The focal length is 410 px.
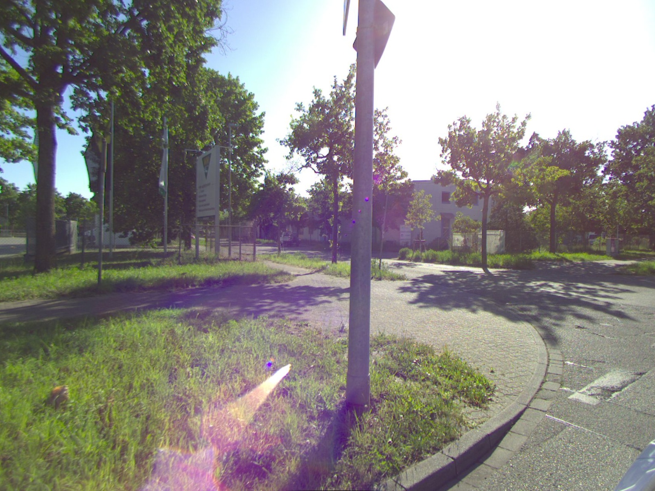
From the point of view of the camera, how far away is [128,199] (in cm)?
1993

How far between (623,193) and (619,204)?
4.94 ft

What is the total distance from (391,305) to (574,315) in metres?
3.59

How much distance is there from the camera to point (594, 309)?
8448mm

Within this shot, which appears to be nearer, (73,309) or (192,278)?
(73,309)

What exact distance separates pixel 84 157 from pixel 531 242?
99.9 feet

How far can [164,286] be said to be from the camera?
912cm

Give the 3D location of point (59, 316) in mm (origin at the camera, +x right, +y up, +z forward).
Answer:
(-3927, -996, 6073)

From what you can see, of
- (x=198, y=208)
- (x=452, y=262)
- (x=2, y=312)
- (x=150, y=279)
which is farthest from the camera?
(x=452, y=262)

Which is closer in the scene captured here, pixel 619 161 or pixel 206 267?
pixel 206 267

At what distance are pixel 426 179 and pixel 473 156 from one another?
21.1m

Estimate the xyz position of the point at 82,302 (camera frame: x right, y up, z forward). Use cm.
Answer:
(-429, -96, 725)

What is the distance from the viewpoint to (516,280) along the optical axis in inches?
540

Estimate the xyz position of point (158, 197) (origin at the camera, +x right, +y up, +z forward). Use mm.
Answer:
(-8601, 2351, 20857)

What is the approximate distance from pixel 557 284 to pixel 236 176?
18.5m

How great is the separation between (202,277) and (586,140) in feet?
88.7

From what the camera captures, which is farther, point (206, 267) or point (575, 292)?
point (206, 267)

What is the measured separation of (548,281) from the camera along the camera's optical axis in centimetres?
1322

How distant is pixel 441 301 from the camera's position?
30.5 feet

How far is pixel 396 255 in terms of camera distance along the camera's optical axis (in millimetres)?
29516

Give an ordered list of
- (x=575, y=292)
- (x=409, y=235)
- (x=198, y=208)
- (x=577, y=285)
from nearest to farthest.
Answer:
(x=575, y=292)
(x=577, y=285)
(x=198, y=208)
(x=409, y=235)

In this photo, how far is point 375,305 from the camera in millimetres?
8333

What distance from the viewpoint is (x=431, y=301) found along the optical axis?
9.35 meters
